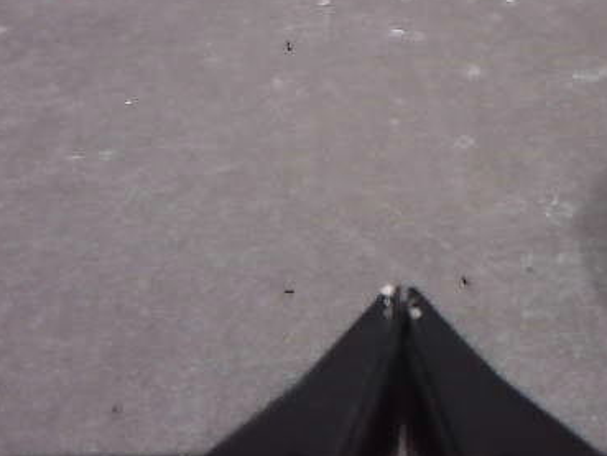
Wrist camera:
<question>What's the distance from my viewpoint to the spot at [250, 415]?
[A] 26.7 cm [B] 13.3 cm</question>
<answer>A</answer>
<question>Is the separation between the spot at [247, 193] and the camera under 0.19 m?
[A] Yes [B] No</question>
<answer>B</answer>
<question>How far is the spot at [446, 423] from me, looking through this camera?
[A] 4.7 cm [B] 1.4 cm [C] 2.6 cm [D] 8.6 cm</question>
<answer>D</answer>
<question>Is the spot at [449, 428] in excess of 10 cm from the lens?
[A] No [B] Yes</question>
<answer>A</answer>
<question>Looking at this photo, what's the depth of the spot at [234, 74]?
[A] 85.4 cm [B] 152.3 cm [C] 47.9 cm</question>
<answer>C</answer>
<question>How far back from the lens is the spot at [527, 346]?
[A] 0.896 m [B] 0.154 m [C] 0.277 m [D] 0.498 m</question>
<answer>C</answer>
